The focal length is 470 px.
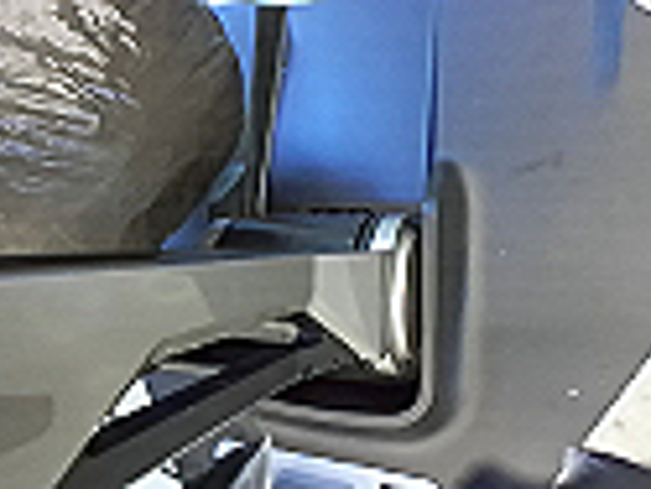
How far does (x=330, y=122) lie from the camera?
0.484m

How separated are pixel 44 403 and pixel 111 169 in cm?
17.0

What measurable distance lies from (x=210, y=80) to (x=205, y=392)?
0.728ft

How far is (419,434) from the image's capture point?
14.49 inches

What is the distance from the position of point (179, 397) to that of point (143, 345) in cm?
4.2

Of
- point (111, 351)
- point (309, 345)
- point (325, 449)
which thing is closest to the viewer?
point (111, 351)

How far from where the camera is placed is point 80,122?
10.21 inches

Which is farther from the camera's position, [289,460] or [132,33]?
[289,460]

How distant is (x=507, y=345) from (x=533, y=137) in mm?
163

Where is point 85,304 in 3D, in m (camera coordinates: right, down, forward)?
(-0.073, 0.019, 0.149)

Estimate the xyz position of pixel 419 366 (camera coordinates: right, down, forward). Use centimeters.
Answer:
(7.4, 9.7, 36.8)

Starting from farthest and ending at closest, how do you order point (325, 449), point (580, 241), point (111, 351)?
1. point (325, 449)
2. point (580, 241)
3. point (111, 351)

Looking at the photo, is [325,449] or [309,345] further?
[325,449]

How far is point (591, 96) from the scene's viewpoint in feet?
1.143

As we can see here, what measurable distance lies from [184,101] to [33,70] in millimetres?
82

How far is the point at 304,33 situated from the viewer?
0.497 meters

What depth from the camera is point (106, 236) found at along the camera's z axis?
29.0 cm

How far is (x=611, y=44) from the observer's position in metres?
0.348

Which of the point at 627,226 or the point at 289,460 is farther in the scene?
the point at 289,460

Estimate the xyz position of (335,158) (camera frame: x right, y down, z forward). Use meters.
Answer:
(0.011, -0.087, 0.476)

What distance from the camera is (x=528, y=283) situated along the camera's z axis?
1.151ft

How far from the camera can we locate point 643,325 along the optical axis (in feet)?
1.068

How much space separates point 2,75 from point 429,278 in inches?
11.38
